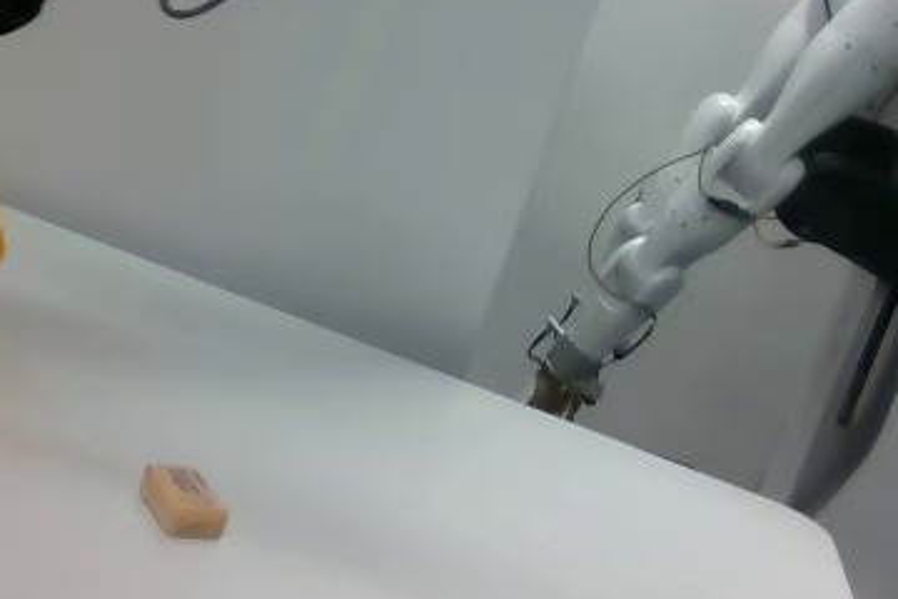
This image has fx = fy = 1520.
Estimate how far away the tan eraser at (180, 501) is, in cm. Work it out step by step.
True size ≈ 2.7 cm
Opposite edges: (145, 501), (218, 501)
Size in pixels = 218 − 145 = 73 px
Depth = focal length × true size / size in pixels = 1520 × 2.7 / 73 = 56.2 cm
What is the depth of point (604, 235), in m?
2.18
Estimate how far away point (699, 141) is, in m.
2.19
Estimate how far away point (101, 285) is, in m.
0.81
